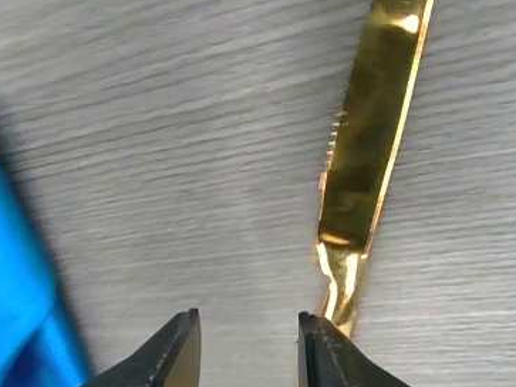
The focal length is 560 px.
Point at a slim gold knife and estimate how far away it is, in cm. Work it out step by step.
Position in the image: (380, 86)
Opposite edges: (341, 113), (403, 129)
Span in pixels = sqrt((403 - 341)^2 + (129 - 113)^2) = 64 px
Actual span ≈ 1.8 cm
Depth = focal length * actual span / span in pixels = 560 * 1.8 / 64 = 15.8 cm
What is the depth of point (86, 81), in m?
0.190
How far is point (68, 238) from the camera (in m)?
0.223
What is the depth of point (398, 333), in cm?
19.5
